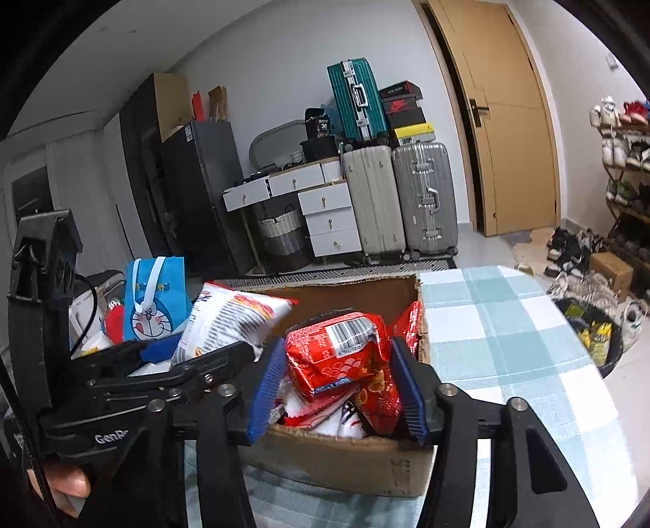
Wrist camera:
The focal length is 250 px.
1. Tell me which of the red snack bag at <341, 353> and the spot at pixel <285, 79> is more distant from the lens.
spot at pixel <285, 79>
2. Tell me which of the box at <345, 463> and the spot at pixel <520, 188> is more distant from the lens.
spot at pixel <520, 188>
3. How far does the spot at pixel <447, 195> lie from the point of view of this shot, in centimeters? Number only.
183.1
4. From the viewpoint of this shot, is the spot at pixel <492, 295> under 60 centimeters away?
yes
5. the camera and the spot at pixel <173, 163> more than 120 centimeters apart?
yes
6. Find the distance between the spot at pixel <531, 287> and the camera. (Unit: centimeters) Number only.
34.4
